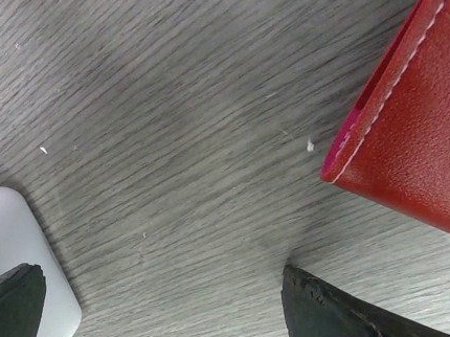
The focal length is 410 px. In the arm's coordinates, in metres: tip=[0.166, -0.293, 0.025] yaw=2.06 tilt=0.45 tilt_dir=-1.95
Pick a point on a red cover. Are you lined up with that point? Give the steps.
Red cover: pixel (418, 147)
Spot straight below the gripper: (173, 255)
Offset right in the picture: about 0.066 m
Offset up in the picture: about 0.060 m
Picture right, in the arm's axes = (cos(yaw), sin(yaw)) = (cos(2.06), sin(2.06)) = (-0.470, 0.883)
Picture up, in the arm's axes = (-sin(yaw), cos(yaw)) = (-0.883, -0.470)
Move = offset right * picture right + offset up * picture up = 0.066 * (-0.470, 0.883) + 0.060 * (-0.883, -0.470) = (-0.084, 0.030) m
New position = tip + move = (0.166, -0.293) + (-0.084, 0.030) = (0.082, -0.263) m
Distance to move = sqrt((-0.084)^2 + 0.030^2) = 0.089 m
Lined up (within 0.02 m)? 0.089 >= 0.02, so no
